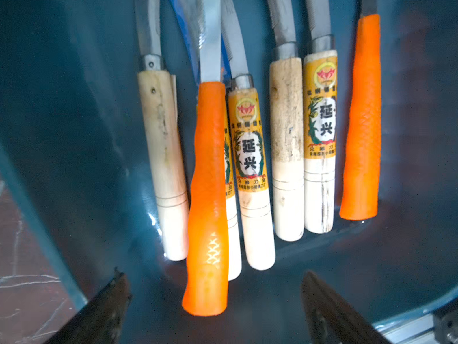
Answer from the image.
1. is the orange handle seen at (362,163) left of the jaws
no
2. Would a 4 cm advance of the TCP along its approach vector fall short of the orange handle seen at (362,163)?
yes
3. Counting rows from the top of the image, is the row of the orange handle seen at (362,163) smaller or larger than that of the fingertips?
The row number is smaller for the orange handle seen at (362,163).
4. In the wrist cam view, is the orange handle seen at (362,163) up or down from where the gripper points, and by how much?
To bring the jaws onto the orange handle seen at (362,163) vertically in the wrist view, the gripper should travel 2.1 cm up.
